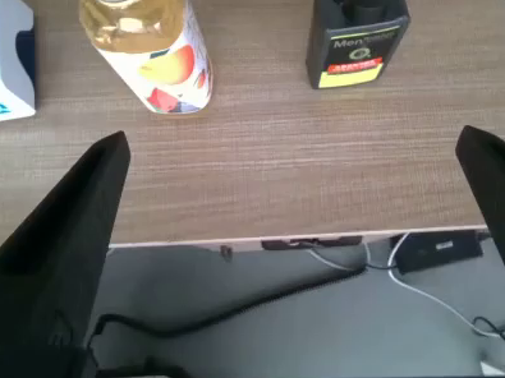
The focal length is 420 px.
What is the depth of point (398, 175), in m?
0.355
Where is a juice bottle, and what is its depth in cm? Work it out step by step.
Pixel: (138, 31)
Edge pixels: (89, 38), (190, 4)
Apparent size = √((190 − 89)² + (38 − 4)²) = 107 px
Actual size ≈ 6.2 cm
Distance from the camera = focal length × actual size / apparent size = 420 × 6.2 / 107 = 24.3 cm
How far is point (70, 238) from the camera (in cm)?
8.2
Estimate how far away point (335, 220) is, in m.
0.348
